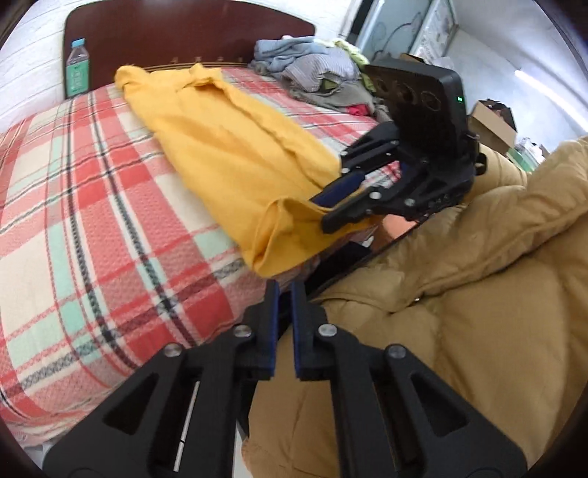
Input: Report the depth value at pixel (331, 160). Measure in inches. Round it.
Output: 11 inches.
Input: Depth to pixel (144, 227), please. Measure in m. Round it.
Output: 0.16 meters.
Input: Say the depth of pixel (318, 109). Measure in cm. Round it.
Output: 47 centimeters.
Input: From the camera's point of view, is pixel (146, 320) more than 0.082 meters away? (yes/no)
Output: Yes.
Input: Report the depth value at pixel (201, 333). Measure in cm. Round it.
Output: 14 centimeters.
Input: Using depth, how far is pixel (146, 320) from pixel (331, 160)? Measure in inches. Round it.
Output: 10 inches.
